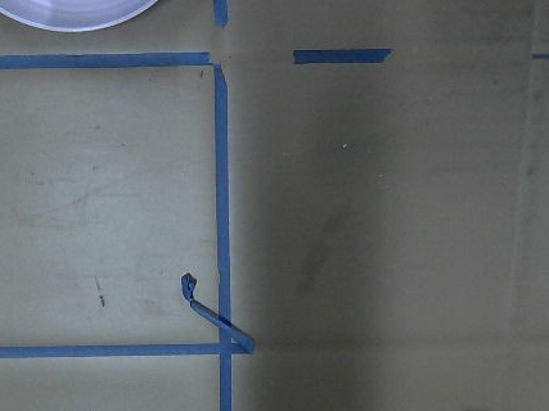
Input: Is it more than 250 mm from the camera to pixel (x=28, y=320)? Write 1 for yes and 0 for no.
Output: 1
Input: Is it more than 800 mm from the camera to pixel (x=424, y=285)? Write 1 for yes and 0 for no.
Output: 0
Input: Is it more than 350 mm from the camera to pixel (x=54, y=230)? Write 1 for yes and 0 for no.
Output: 1
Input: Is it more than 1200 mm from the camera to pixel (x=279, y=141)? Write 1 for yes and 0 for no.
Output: 0
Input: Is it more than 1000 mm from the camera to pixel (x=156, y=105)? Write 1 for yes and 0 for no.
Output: 0
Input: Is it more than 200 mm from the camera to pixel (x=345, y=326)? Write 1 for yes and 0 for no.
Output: 1
